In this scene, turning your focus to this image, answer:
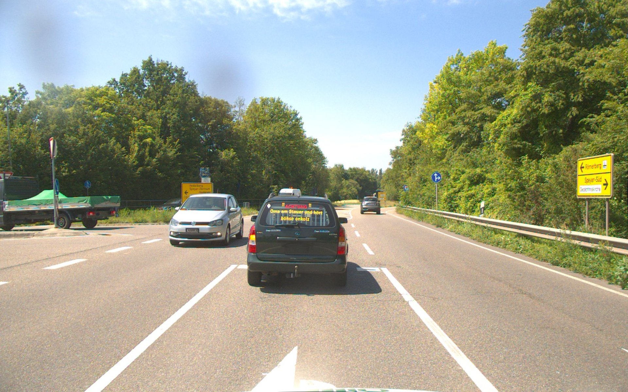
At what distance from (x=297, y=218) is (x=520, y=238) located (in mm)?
8365

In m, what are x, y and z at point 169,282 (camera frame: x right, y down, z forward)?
(-2.52, 1.44, 8.93)

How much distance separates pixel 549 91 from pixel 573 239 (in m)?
12.6

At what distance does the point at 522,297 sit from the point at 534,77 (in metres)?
17.0

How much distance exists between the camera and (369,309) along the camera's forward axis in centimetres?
703

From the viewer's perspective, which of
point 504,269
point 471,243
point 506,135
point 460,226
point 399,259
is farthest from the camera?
point 506,135

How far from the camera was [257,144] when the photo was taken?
73327mm

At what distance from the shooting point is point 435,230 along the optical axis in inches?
922

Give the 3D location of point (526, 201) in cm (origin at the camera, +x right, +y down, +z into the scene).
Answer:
(782, 31, 1995)

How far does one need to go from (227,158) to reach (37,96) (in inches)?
814

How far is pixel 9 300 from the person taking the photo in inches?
287

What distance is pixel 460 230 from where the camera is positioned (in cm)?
2161

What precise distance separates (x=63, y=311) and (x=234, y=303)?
2144mm

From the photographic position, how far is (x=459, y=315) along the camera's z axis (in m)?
6.74

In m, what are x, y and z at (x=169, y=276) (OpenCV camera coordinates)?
(-2.67, 1.43, 9.41)

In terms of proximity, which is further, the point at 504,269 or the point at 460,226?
the point at 460,226

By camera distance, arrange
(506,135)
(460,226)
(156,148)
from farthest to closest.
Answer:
(156,148)
(506,135)
(460,226)

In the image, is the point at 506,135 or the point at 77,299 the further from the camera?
the point at 506,135

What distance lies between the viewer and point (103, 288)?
8.33 metres

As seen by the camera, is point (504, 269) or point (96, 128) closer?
point (504, 269)

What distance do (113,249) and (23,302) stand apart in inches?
270

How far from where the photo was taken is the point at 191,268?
33.9 ft

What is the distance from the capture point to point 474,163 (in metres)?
33.0
